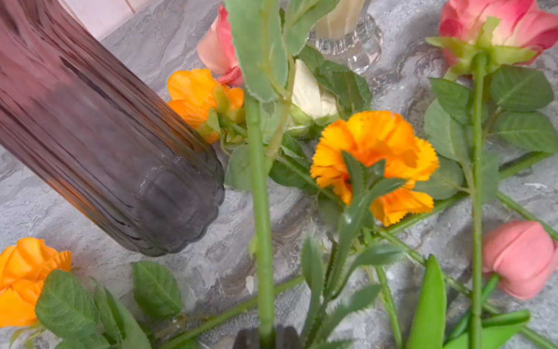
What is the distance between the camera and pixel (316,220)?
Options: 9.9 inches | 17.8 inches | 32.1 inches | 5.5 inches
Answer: 9.9 inches
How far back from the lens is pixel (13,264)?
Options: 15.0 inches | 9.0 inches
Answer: 9.0 inches
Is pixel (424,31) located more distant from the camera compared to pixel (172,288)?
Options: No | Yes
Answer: Yes
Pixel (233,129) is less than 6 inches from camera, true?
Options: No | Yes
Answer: No
